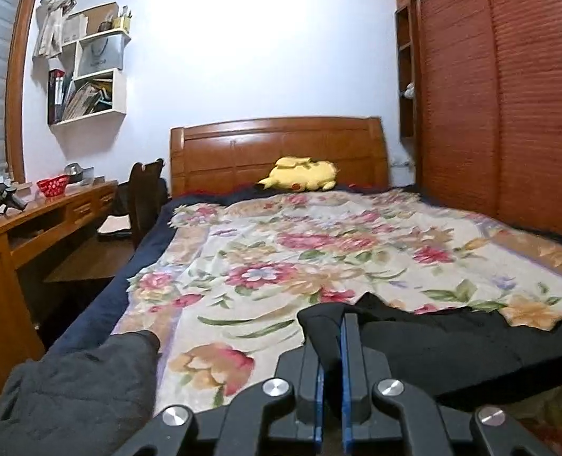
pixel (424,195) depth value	5.8 ft
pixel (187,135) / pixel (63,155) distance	3.2 ft
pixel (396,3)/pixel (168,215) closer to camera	pixel (168,215)
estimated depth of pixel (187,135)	6.7 ft
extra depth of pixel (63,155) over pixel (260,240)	2.3 ft
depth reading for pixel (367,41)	6.7 ft
